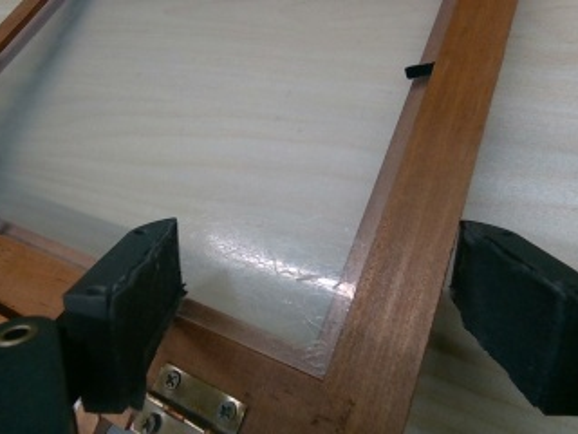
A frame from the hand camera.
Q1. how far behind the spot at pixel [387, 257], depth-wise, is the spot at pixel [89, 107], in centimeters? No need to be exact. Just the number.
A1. 12

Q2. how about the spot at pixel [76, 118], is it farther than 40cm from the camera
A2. nope

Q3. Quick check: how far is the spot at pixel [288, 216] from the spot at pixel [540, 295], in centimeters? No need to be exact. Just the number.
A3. 10

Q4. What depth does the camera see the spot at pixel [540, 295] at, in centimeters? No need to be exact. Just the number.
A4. 7

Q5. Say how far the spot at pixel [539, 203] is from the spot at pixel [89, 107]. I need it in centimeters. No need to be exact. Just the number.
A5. 21

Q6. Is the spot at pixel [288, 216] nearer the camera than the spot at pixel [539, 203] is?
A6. nope

